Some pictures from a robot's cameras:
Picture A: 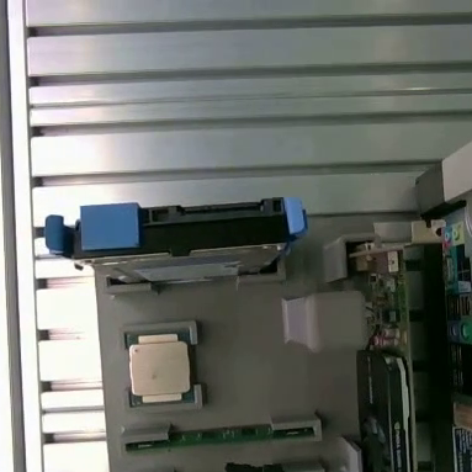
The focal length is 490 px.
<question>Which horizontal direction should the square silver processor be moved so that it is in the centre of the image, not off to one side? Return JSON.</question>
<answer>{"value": "right"}</answer>
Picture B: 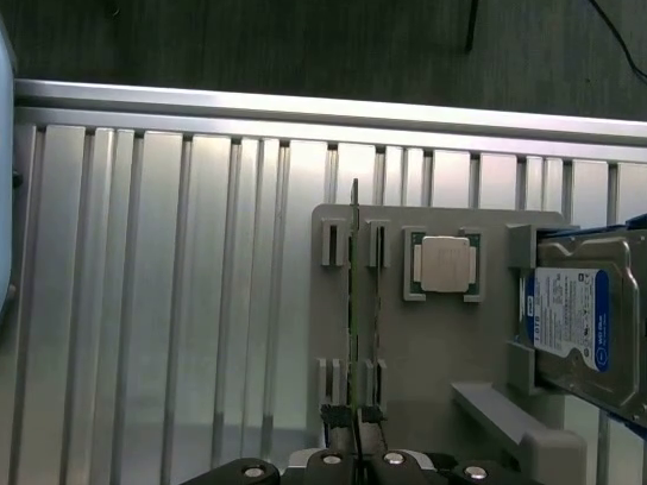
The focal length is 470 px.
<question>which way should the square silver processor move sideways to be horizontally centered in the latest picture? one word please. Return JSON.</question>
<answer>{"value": "left"}</answer>
